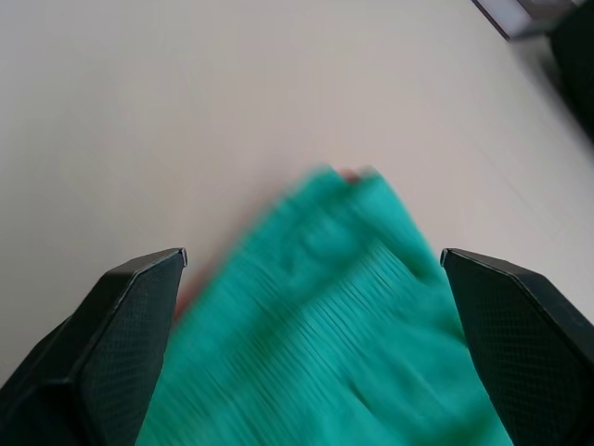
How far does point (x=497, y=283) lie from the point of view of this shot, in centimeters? Around 7.6 cm
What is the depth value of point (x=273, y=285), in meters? Around 0.154 m
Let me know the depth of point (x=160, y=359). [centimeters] Around 8.5 cm
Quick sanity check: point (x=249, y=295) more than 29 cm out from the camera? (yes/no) No
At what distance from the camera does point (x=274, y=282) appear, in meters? Around 0.155 m
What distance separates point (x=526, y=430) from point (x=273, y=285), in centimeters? Around 10.2 cm
